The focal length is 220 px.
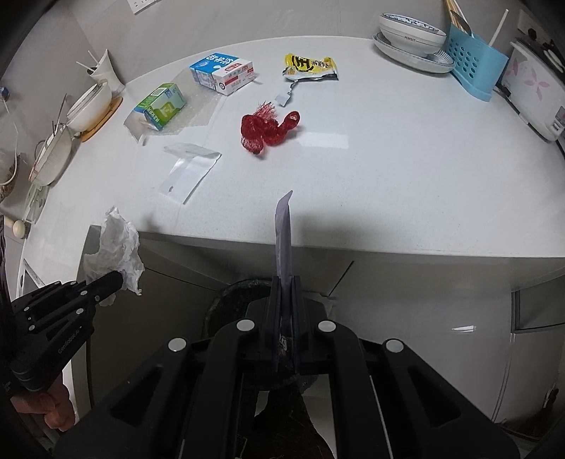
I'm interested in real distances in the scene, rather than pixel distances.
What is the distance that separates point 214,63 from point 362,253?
1.256 ft

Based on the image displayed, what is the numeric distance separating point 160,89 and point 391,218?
39.0 cm

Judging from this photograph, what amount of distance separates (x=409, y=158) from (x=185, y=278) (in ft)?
2.044

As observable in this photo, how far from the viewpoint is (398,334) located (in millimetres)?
845

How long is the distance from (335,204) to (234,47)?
1.766 feet

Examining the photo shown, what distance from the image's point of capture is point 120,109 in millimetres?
395

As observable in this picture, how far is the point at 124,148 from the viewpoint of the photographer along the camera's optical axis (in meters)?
0.302

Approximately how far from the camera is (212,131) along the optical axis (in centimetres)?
26.8

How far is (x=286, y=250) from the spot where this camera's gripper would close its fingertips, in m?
0.024

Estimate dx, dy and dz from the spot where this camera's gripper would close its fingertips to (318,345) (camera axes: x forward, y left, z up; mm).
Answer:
(-59, -10, -4)

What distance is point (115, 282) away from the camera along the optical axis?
0.148 metres

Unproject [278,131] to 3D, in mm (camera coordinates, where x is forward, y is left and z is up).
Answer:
(220, 10, 108)

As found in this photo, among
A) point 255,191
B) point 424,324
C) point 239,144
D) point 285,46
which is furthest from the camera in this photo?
point 424,324

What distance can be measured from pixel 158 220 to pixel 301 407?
2.173 ft

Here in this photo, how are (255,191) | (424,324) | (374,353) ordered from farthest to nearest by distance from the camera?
(424,324), (255,191), (374,353)

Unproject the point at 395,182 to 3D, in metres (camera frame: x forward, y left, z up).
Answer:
(0.204, -0.112, 0.050)

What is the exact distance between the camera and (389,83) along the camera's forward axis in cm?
27.5

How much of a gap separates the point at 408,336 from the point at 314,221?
98.0cm

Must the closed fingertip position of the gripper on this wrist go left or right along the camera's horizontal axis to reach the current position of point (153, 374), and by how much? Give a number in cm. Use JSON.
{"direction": "left", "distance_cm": 4.3}

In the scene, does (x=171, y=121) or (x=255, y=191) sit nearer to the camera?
(x=255, y=191)

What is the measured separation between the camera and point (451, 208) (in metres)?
0.185

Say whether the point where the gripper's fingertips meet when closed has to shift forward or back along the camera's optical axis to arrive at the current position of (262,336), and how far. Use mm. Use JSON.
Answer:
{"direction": "back", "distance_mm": 56}

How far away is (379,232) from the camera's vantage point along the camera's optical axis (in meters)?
0.188

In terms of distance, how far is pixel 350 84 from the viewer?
278mm

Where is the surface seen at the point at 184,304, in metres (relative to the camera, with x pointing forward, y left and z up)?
(0.585, 0.313, -0.224)

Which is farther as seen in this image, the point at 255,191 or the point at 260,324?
the point at 255,191
